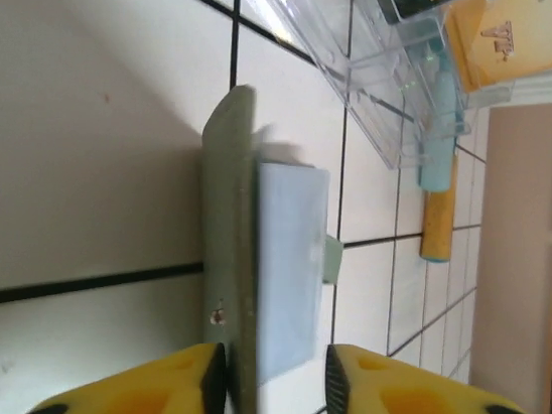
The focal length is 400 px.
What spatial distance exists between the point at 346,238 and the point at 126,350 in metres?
0.157

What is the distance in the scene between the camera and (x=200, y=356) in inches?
3.19

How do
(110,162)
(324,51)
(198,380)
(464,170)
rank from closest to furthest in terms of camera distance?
(198,380) < (110,162) < (324,51) < (464,170)

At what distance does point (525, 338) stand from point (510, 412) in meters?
0.717

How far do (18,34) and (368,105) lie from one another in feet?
0.689

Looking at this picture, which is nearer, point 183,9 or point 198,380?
point 198,380

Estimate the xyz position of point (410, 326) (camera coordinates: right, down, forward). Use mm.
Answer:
(126, 112, 371)

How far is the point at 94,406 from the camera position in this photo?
6.2 cm

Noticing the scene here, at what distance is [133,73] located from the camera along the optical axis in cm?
12.5

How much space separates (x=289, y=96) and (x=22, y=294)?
13.9 centimetres

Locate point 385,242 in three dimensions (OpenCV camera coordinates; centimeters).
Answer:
(8.4, 2.7, 30.6)

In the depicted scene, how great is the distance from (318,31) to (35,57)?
145 mm

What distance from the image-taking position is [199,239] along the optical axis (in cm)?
15.2

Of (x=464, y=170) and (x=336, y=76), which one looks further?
(x=464, y=170)

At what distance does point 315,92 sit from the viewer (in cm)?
21.3

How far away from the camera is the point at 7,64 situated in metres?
0.097

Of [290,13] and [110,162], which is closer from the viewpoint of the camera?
[110,162]

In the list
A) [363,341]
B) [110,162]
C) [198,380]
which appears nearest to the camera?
[198,380]

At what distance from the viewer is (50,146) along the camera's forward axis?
0.106 meters

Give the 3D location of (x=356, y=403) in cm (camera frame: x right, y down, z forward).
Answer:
(1.3, 3.2, 6.4)

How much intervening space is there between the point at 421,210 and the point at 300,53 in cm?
22.9

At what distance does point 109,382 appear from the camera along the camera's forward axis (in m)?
0.069

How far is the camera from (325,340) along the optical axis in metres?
0.238
